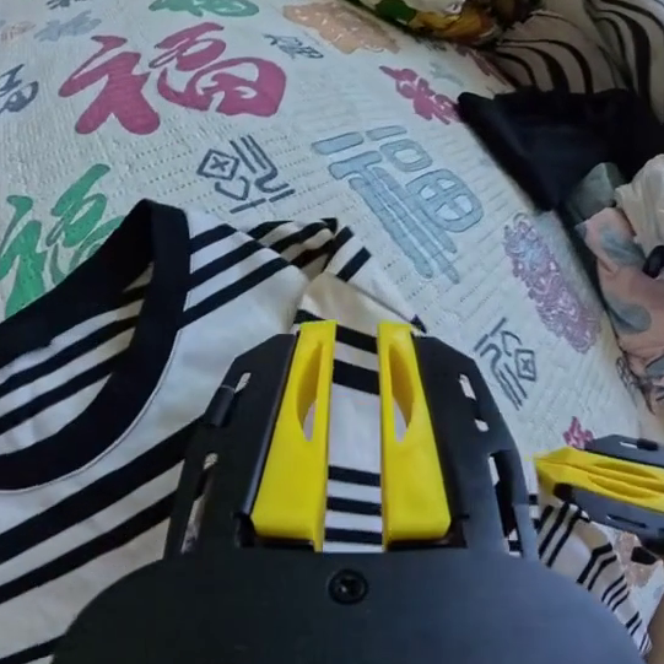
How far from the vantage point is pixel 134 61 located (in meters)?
0.263

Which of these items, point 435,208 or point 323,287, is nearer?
point 323,287

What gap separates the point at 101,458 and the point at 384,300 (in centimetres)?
19.4

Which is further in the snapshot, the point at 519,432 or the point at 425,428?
the point at 519,432

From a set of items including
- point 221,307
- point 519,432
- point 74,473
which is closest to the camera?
point 74,473

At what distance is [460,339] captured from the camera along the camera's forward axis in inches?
10.45

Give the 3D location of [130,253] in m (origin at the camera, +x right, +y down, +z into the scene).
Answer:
(-0.122, -0.046, 0.186)

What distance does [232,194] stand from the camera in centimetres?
24.2

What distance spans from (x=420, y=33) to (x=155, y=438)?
31.87 inches

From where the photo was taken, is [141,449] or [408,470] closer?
[408,470]

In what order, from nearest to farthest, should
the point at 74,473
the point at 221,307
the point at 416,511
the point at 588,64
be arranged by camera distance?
1. the point at 416,511
2. the point at 74,473
3. the point at 221,307
4. the point at 588,64

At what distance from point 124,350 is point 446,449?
0.175m

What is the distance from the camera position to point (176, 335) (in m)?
0.184

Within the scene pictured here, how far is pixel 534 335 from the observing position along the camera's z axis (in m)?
0.302

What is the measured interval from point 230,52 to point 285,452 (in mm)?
434

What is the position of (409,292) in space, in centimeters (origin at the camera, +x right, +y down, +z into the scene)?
(6.0, -3.0, 26.3)

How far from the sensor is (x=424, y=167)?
1.099 feet

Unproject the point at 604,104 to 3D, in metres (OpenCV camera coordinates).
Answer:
(0.462, -0.387, 0.391)

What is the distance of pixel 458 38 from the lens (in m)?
0.574

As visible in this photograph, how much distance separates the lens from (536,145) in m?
0.395

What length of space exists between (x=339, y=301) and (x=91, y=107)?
0.948 ft

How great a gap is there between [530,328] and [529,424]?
9.7 cm

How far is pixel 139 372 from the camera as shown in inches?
6.67
